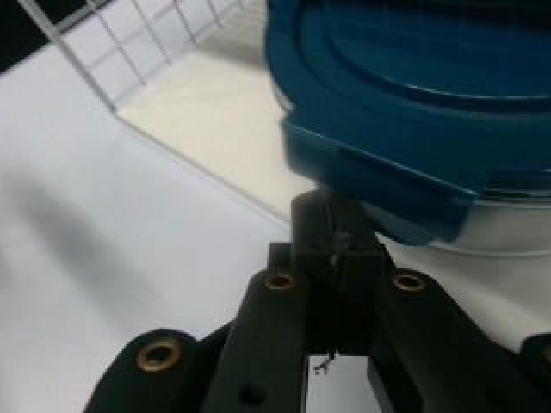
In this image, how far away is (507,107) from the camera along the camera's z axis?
0.08 metres

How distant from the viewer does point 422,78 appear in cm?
9.1

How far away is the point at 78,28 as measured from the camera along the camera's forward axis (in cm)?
40.0

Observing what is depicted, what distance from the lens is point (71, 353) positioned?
0.17 meters

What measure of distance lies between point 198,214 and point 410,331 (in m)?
0.15

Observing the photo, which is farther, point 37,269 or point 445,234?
point 37,269

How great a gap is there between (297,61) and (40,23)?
0.18 metres

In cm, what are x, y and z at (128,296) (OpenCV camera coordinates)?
(-7.0, 4.3, 17.9)

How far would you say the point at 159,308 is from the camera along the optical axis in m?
0.17

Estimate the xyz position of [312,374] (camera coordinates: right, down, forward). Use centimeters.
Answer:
(1.4, 6.1, 13.5)

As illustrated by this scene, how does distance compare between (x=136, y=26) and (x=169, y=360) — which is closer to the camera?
(x=169, y=360)

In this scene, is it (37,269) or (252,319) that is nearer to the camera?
(252,319)

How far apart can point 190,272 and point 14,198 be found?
154 millimetres

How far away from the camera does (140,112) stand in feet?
0.81

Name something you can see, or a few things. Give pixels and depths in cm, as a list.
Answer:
- blue lid (472, 95): 8.3 cm

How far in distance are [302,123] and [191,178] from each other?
0.14 metres

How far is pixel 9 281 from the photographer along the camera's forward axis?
206mm

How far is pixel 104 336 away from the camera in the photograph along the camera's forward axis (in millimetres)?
170
